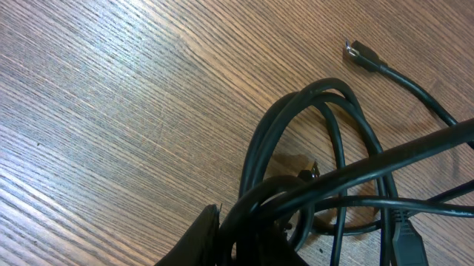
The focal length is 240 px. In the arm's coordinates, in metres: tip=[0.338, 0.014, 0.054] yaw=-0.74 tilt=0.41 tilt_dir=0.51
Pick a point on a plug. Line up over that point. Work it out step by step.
Plug: pixel (363, 55)
Going straight down, the gripper lands at: (235, 218)
Error right in the image ≈ 0.097 m
Error up in the image ≈ 0.083 m
Image right, in the arm's axes = (cos(yaw), sin(yaw)) = (cos(-0.74), sin(-0.74)) = (0.738, -0.674)
Image up, in the arm's axes = (-sin(yaw), cos(yaw)) = (0.674, 0.738)
Move = error right * image right + error up * image up = 0.097 * (0.738, -0.674) + 0.083 * (0.674, 0.738) = (0.128, -0.004) m
Target = tip + move = (0.338, 0.014) + (0.128, -0.004) = (0.466, 0.010) m
Distance to move = sqrt(0.128^2 + (-0.004)^2) = 0.128 m
Lined up before moving (within 0.02 m)? 0.128 >= 0.02, so no
